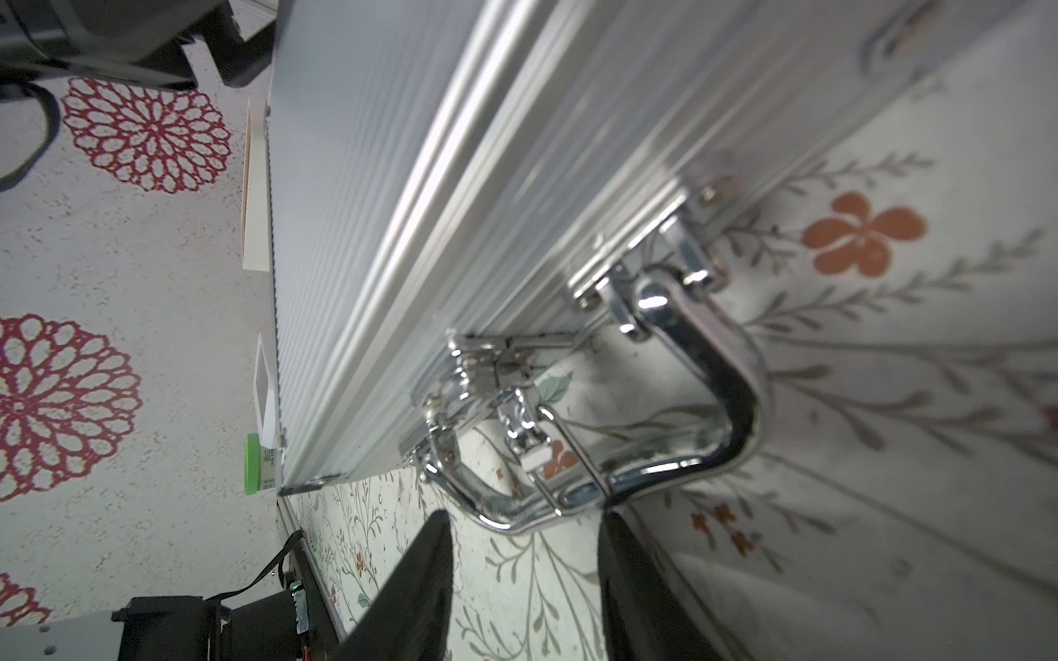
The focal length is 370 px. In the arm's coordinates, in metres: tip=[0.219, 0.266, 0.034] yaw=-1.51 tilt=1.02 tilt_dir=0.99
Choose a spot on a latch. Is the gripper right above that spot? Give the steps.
Latch: pixel (515, 423)
Where the gripper would land: (562, 523)
Gap right in the image ≈ -0.001 m
Gap up in the image ≈ 0.027 m
Image right, in the arm's axes = (cos(yaw), sin(yaw)) = (cos(-1.51), sin(-1.51)) = (0.061, -0.998)
Image up, in the arm's axes = (-sin(yaw), cos(yaw)) = (0.998, 0.061)
Move = gap right × image right + gap up × image up = -0.001 × (0.061, -0.998) + 0.027 × (0.998, 0.061) = (0.027, 0.003) m
Target = tip + move = (0.219, 0.266) + (0.027, 0.003) = (0.246, 0.269) m
Distance to move = √(0.027² + 0.003²) = 0.027 m
Lined up (within 0.02 m)? 0.027 ≥ 0.02, so no
